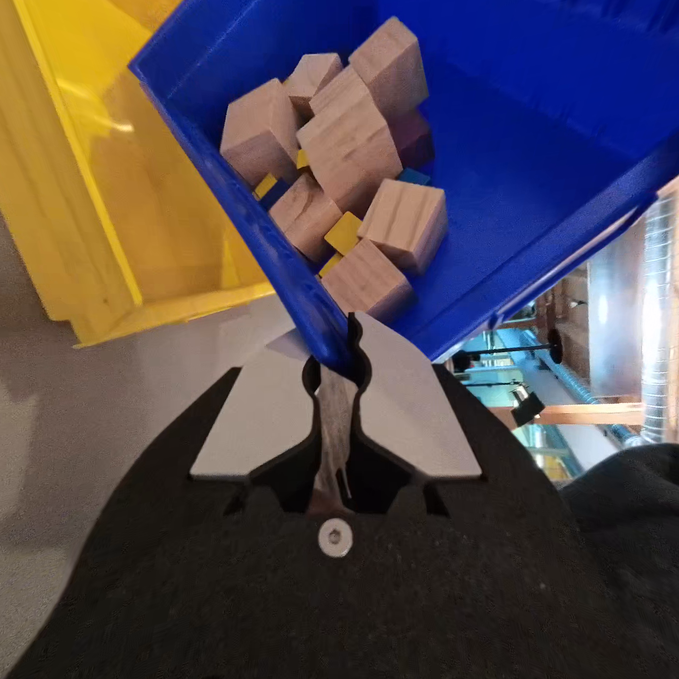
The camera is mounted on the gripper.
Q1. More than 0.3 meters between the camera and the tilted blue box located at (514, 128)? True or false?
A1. False

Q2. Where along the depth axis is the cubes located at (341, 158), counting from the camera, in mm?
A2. The camera is 175 millimeters from the cubes located at (341, 158).

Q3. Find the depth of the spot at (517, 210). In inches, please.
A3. Roughly 6.8 inches.

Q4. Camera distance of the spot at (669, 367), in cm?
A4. Depth: 267.0 centimeters.

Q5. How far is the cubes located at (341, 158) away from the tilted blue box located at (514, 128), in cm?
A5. That's roughly 11.8 centimeters.

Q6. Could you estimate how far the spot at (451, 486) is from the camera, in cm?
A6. Estimated at 6.1 centimeters.

